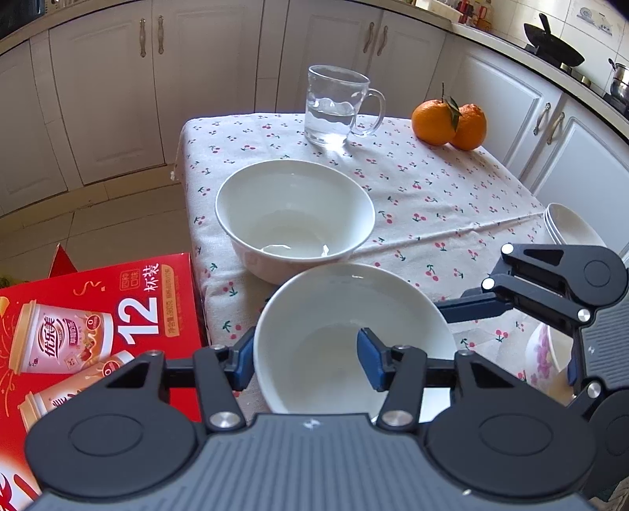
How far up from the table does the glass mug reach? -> 9.7 centimetres.
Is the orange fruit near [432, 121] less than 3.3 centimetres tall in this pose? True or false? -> False.
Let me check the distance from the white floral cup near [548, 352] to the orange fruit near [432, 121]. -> 38.9 centimetres.
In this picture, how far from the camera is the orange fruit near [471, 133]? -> 43.0 centimetres.
